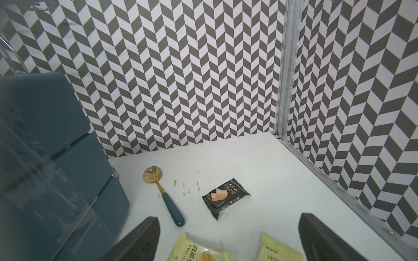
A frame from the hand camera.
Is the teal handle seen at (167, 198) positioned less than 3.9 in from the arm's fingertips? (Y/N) N.
